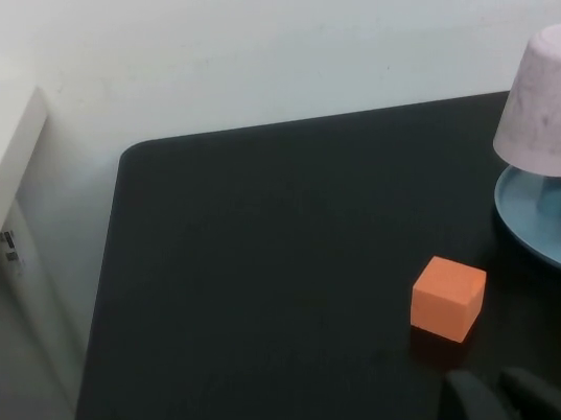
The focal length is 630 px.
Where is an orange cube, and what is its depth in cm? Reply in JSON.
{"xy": [448, 290], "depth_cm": 44.1}
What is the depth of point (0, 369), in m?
1.025
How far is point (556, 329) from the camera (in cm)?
45.4
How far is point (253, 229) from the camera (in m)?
0.585
